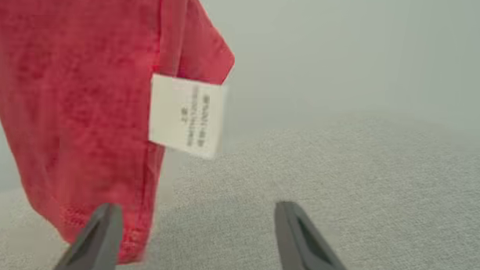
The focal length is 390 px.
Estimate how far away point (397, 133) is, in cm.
46.1
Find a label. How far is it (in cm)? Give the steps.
Location: (187, 115)
Edges: (179, 151), (191, 80)
Apparent size = √((191 − 179)² + (151 − 80)²) = 72 px
True size ≈ 2.6 cm
Distance = focal length × true size / apparent size = 390 × 2.6 / 72 = 14.1 cm
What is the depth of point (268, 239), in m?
0.323
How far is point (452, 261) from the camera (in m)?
0.269
